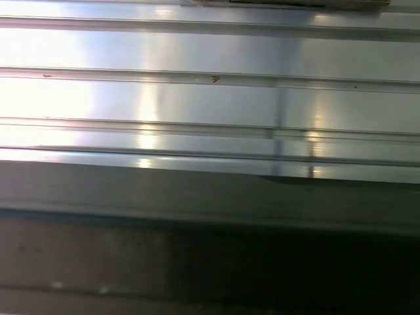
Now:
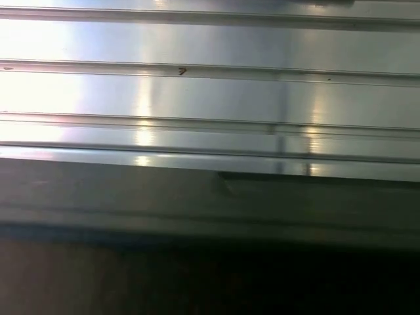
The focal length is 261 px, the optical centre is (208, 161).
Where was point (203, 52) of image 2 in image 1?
[208, 60]
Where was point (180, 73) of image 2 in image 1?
[185, 80]
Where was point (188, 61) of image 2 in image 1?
[193, 68]
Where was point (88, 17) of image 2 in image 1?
[97, 26]
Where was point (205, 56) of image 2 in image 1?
[209, 64]
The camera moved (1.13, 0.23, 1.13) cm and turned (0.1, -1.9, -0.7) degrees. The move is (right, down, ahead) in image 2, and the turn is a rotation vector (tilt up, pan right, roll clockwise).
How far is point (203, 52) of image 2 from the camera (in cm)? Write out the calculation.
Same point in image 1: (208, 60)
Lens distortion: small
With the camera's turn undone = (208, 60) rotated by (-0.1, 1.9, 0.7) degrees = (218, 61)
Disparity in x = 218 - 203 = 15 px
Pixels from centre = 218 - 208 = 10 px
Depth = (focal length * move right - pixels from centre * move ahead) / disparity = (261 * 1.13 - 10 * 1.13) / 15 = (294.93 - 11.3) / 15 = 283.63 / 15 = 18.9 cm
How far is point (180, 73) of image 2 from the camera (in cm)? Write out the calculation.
Same point in image 1: (185, 80)
Lens distortion: small
With the camera's turn undone = (185, 80) rotated by (-0.1, 1.9, 0.7) degrees = (195, 80)
Disparity in x = 195 - 180 = 15 px
Pixels from centre = 195 - 208 = -13 px
Depth = (focal length * move right - pixels from centre * move ahead) / disparity = (261 * 1.13 - (-13) * 1.13) / 15 = (294.93 - (-14.69)) / 15 = 309.62 / 15 = 20.6 cm
